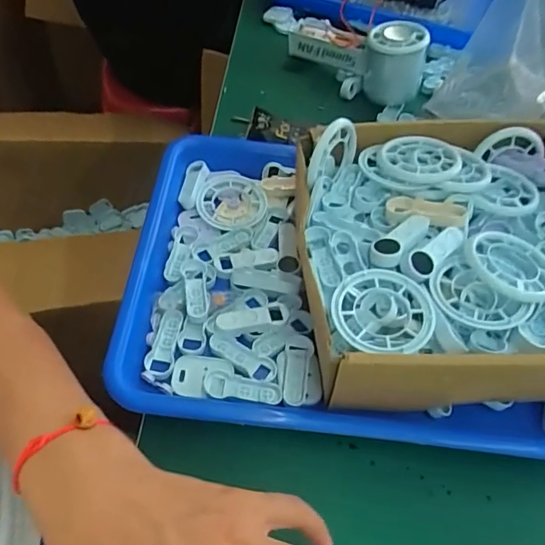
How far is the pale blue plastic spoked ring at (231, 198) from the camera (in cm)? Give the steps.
Edge pixels: (194, 202), (268, 202)
Actual span ≈ 6.1 cm
Span in the image = 268 − 194 = 74 px
Focal length ≈ 490 px
Distance = focal length × actual span ÷ span in the image = 490 × 6.1 ÷ 74 = 40.4 cm
